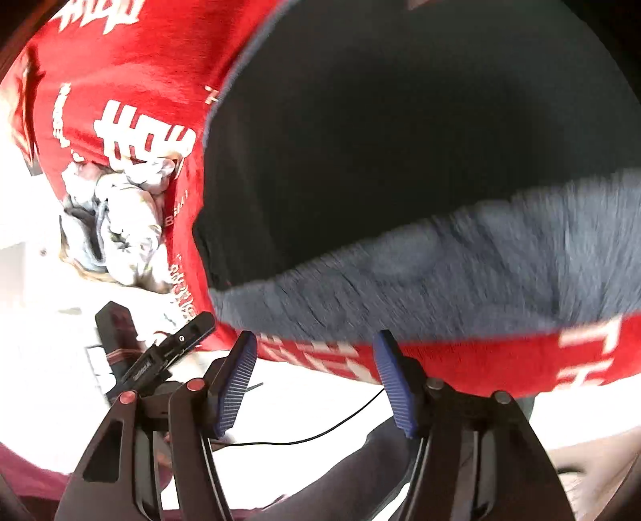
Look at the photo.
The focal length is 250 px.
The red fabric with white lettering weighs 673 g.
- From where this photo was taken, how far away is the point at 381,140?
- 12.0 centimeters
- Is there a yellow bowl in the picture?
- No, there is no yellow bowl in view.
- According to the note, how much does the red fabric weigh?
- 673 g
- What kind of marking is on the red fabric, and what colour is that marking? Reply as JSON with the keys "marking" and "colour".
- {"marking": "printed lettering", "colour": "white"}
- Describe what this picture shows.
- Two dark gripper jaws reach toward a large black and grey fabric item lying on red cloth with white lettering, with a crumpled pale bundle of cloth off to one side.
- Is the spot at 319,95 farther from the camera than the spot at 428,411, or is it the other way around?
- the spot at 319,95
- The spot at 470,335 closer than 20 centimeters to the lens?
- yes
